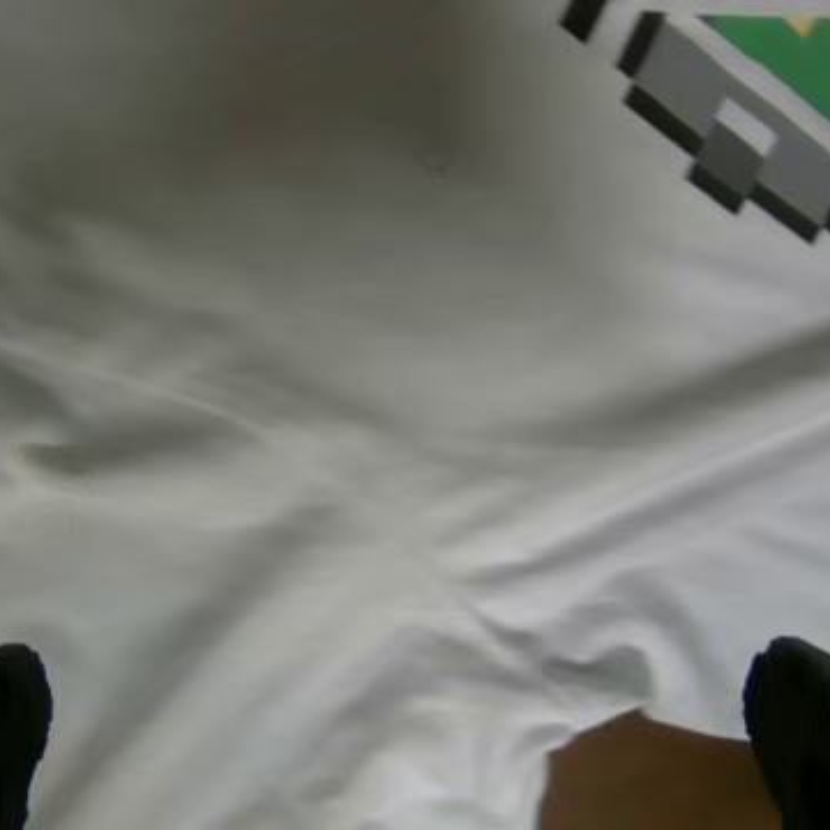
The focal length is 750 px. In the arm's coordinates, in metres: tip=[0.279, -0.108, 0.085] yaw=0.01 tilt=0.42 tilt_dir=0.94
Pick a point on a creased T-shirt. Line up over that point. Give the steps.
Creased T-shirt: at (510, 349)
Going straight down, the gripper lands at: (297, 503)
Gap right in the image ≈ 0.055 m
Gap up in the image ≈ 0.038 m
Image right, in the arm's axes = (cos(yaw), sin(yaw)) = (cos(0.01), sin(0.01)) = (1.000, 0.010)
Image up, in the arm's axes = (-sin(yaw), cos(yaw)) = (-0.010, 1.000)
Move = gap right × image right + gap up × image up = 0.055 × (1.000, 0.010) + 0.038 × (-0.010, 1.000) = (0.055, 0.039) m
Goal = tip + move = (0.279, -0.108) + (0.055, 0.039) = (0.334, -0.069) m
Distance to move = √(0.055² + 0.039²) = 0.067 m
Already lined up (within 0.02 m)? 0.067 ≥ 0.02, so no
